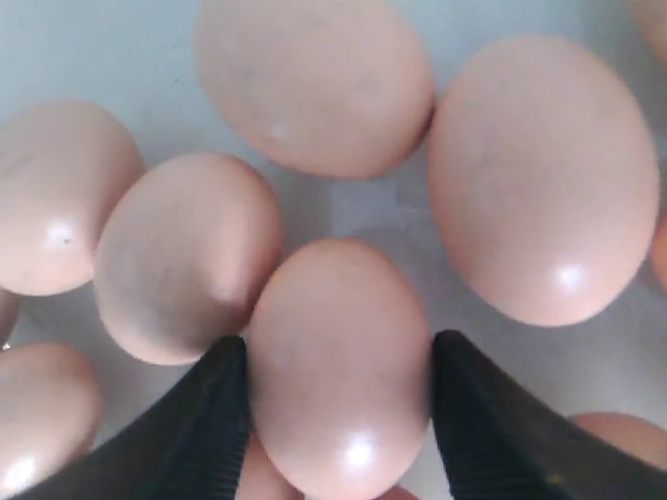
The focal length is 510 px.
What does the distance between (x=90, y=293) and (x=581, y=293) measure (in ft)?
0.498

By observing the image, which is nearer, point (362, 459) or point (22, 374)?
point (362, 459)

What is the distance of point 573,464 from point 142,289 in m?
0.085

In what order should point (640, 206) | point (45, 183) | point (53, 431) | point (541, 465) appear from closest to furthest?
point (541, 465) < point (640, 206) < point (45, 183) < point (53, 431)

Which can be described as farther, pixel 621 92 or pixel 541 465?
pixel 621 92

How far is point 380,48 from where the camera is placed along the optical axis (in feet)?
0.343

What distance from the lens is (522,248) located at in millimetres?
92

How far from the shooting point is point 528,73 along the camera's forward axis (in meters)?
0.095

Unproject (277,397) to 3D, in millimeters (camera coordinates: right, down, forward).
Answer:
(-10, 32, 97)

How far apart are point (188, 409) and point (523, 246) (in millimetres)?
64

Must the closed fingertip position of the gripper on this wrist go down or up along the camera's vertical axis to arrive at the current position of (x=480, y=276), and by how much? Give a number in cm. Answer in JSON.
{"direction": "up", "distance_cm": 2.4}

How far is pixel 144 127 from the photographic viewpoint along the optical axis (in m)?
0.163

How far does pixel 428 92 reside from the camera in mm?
110

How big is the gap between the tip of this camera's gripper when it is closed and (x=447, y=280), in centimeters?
4.5

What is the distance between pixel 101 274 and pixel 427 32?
0.333 feet

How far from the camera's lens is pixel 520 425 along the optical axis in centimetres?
7.8

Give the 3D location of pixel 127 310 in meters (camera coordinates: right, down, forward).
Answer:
(-0.044, 0.018, 0.111)

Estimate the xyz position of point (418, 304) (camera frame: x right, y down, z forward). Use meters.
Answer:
(0.019, 0.016, 0.111)

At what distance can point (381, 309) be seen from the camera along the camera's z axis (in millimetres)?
101

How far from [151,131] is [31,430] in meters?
0.092

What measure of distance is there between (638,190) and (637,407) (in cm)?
7.8

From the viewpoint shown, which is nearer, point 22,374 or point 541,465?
point 541,465

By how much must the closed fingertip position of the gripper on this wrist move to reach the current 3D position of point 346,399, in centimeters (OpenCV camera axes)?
(0.1, -0.3, -2.7)

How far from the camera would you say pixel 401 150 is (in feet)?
0.365

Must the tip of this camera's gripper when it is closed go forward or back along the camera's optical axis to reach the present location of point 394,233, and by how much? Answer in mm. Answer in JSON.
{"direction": "forward", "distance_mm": 28}

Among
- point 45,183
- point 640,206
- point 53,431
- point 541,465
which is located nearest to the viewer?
point 541,465

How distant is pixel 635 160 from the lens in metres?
0.091
